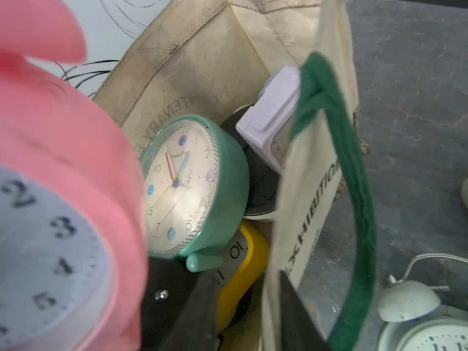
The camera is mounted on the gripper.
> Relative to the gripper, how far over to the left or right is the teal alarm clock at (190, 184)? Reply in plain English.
Estimate: 47 millimetres to the left.
